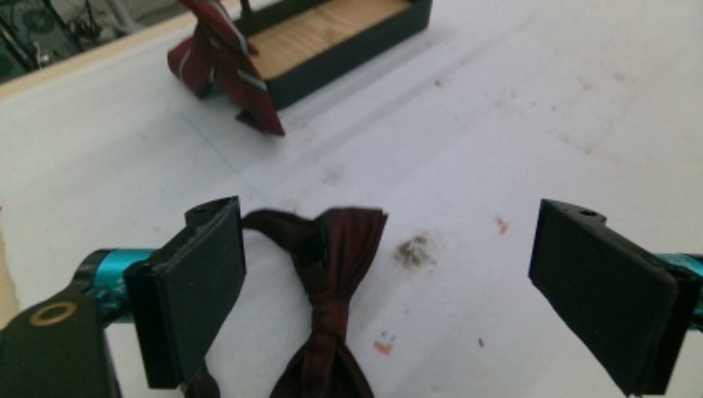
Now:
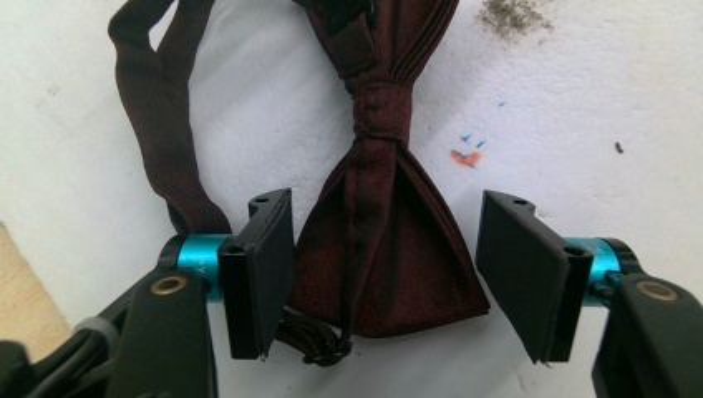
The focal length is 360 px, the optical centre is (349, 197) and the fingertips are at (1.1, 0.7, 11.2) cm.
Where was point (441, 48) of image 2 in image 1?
[370, 275]
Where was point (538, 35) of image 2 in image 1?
[428, 268]
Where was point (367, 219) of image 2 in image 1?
[314, 388]
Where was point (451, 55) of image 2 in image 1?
[376, 279]
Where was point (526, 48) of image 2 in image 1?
[421, 276]
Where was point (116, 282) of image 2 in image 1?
out of view
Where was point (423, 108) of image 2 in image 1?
[357, 313]
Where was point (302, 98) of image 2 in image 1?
[280, 303]
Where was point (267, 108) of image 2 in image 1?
[257, 309]
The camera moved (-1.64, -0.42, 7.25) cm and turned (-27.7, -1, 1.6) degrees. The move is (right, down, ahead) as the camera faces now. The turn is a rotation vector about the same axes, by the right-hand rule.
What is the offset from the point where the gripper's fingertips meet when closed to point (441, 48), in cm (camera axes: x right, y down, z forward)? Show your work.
In image 1: (370, 275)
Lens distortion: small
Corrected for the turn = (370, 275) rotated by (27.7, 1, -1.6) degrees = (376, 97)
Parallax in x = 376 − 441 = -65 px
Pixels from centre = 376 − 349 = 27 px
Depth = (focal length × move right − pixels from centre × move ahead) / parallax = (360 × (-1.64) − 27 × 7.25) / (-65) = (-590.4 − 195.75) / (-65) = -786.15 / (-65) = 12.1 cm
Right of the camera = (x − centre x) × depth / focal length = (441 − 349) × 12.1 / 360 = 3.1 cm
Down from the camera = (y − centre y) × depth / focal length = (48 − 197) × 12.1 / 360 = -5.0 cm
From the fingertips = (right, down, depth) − fingertips = (3.1, -5.0, 12.1) − (1.1, 0.7, 11.2) = (2.0, -5.7, 0.9) cm
Between the fingers? no
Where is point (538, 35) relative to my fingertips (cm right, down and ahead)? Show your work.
In image 1: (428, 268)
Lens distortion: small
Corrected for the turn = (428, 268) rotated by (27.7, 1, -1.6) degrees = (436, 88)
Parallax in x = 436 − 538 = -102 px
Pixels from centre = 436 − 349 = 87 px
Depth = (focal length × move right − pixels from centre × move ahead) / parallax = (360 × (-1.64) − 87 × 7.25) / (-102) = (-590.4 − 630.75) / (-102) = -1221.15 / (-102) = 12.0 cm
Right of the camera = (x − centre x) × depth / focal length = (538 − 349) × 12.0 / 360 = 6.3 cm
Down from the camera = (y − centre y) × depth / focal length = (35 − 197) × 12.0 / 360 = -5.4 cm
From the fingertips = (right, down, depth) − fingertips = (6.3, -5.4, 12.0) − (1.1, 0.7, 11.2) = (5.2, -6.1, 0.8) cm
Between the fingers? no
